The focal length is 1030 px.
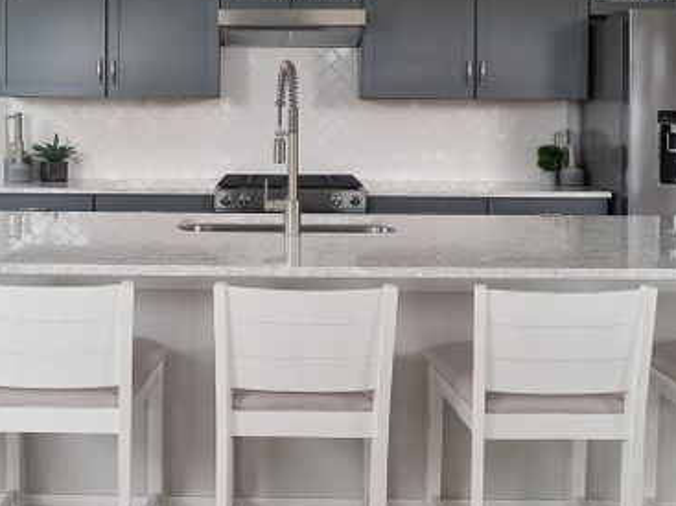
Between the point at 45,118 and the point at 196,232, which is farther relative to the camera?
the point at 45,118

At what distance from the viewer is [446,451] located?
9.79ft

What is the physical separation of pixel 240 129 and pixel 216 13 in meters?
0.70

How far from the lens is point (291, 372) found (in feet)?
7.58

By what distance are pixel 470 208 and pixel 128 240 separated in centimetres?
272

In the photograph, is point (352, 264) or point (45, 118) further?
point (45, 118)

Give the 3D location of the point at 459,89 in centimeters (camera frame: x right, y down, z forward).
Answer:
(60, -84, 537)

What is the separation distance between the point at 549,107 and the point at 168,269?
385 centimetres

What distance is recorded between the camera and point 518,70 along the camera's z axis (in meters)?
5.39

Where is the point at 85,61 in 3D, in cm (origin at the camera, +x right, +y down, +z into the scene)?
(-127, -97, 506)

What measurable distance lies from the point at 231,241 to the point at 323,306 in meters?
0.63

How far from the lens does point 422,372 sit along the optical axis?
2945 mm

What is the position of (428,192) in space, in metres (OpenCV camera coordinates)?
(0.43, -0.31, 5.24)

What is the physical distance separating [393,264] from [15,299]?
2.91ft

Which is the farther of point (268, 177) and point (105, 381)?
point (268, 177)

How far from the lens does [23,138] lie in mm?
5316

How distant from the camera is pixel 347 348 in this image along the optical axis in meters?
2.32

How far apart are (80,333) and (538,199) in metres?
3.36

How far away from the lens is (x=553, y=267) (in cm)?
256

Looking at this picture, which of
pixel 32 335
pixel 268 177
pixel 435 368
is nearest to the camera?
pixel 32 335

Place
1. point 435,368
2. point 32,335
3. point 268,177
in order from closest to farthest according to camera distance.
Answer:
point 32,335
point 435,368
point 268,177

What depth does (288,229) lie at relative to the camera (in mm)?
2997

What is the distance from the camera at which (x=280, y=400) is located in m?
2.36
